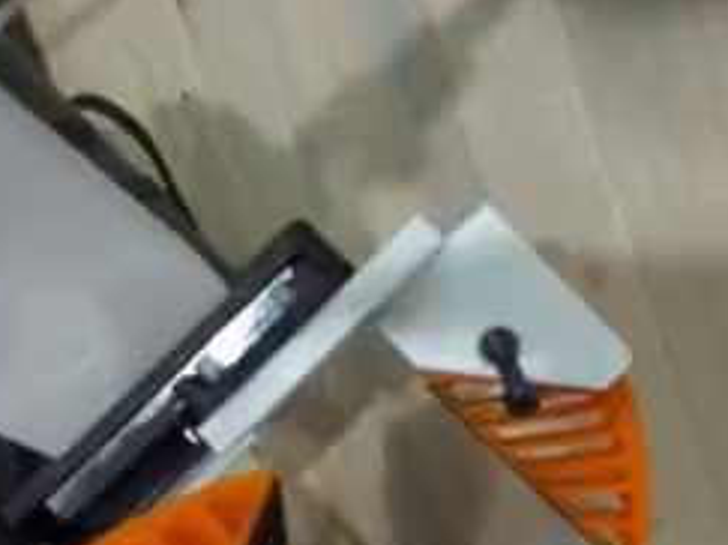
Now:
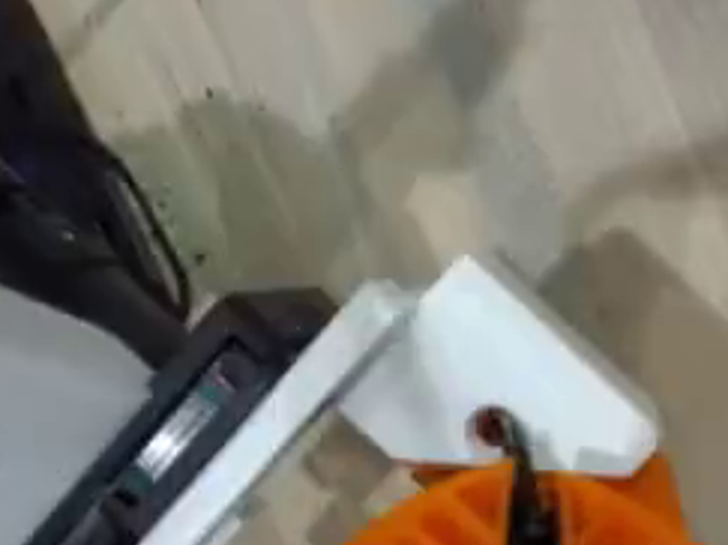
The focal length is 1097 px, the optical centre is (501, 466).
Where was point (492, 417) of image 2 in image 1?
[499, 337]
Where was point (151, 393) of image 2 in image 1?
[228, 293]
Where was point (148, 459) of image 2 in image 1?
[220, 350]
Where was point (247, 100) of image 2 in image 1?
[219, 106]
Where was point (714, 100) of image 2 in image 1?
[631, 144]
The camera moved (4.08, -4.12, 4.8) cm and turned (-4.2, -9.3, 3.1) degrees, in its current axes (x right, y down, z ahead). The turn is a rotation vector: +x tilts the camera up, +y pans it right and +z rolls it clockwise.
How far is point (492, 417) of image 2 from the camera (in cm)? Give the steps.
Same point in image 1: (499, 337)
Lens distortion: small
With the camera's turn undone = (499, 337) rotated by (4.2, 9.3, -3.1) degrees = (670, 248)
Disparity in x = 670 - 492 = 178 px
Pixels from centre = 670 - 501 = 169 px
Depth = (focal length * move right - pixels from centre * move ahead) / disparity = (1097 * 4.08 - 169 * 4.8) / 178 = (4475.76 - 811.2) / 178 = 3664.56 / 178 = 20.6 cm
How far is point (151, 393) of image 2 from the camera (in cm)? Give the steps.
Same point in image 1: (228, 293)
Lens distortion: small
With the camera's turn undone = (228, 293) rotated by (4.2, 9.3, -3.1) degrees = (398, 225)
Disparity in x = 398 - 151 = 247 px
Pixels from centre = 398 - 501 = -103 px
Depth = (focal length * move right - pixels from centre * move ahead) / disparity = (1097 * 4.08 - (-103) * 4.8) / 247 = (4475.76 - (-494.4)) / 247 = 4970.16 / 247 = 20.1 cm
